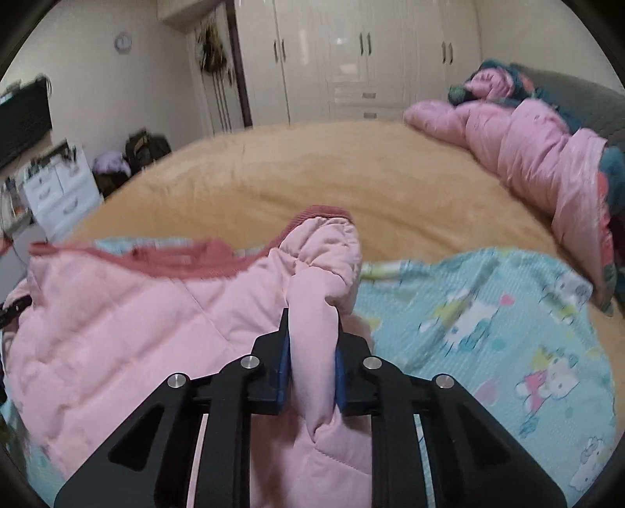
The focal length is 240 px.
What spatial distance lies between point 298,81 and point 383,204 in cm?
212.7

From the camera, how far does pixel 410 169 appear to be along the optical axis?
1.932 feet

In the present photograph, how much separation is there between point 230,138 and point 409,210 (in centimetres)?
117.6

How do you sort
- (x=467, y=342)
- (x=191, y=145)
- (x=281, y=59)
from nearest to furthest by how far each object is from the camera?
(x=467, y=342), (x=191, y=145), (x=281, y=59)

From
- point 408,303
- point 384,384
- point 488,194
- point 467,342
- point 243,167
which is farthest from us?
point 243,167

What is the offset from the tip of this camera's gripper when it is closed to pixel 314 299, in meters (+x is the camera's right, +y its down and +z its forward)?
(0.001, -0.017, -0.020)

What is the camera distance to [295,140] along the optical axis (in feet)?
3.109

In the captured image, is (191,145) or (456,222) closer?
(456,222)

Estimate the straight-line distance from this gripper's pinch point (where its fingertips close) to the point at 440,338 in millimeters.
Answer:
163

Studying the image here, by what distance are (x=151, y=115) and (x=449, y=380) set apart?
2922 mm

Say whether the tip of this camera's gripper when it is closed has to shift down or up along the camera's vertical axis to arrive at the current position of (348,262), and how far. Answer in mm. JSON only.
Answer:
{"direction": "up", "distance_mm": 34}

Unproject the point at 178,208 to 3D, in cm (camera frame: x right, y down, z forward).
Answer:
(-32.3, -11.8, 51.5)

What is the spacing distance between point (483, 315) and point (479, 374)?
0.079 m

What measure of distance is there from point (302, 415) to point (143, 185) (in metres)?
1.011

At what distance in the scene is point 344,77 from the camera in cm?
175.8

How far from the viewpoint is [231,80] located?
6.658ft

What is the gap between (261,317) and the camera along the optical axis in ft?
0.478

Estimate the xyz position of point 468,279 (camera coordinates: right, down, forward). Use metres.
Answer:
(0.203, 0.029, 0.259)

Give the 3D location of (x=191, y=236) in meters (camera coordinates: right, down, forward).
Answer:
(-0.223, -0.038, 0.408)

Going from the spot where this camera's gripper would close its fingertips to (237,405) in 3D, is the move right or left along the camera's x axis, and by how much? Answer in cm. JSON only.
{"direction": "left", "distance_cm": 2.1}

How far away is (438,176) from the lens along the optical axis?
54.8 cm

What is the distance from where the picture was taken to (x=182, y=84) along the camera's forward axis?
6.973 ft

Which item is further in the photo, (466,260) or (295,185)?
(295,185)

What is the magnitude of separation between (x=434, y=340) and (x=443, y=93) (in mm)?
2472

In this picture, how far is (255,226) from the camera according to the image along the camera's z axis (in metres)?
0.411

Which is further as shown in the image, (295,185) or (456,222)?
(295,185)

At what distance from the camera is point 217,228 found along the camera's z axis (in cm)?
41.9
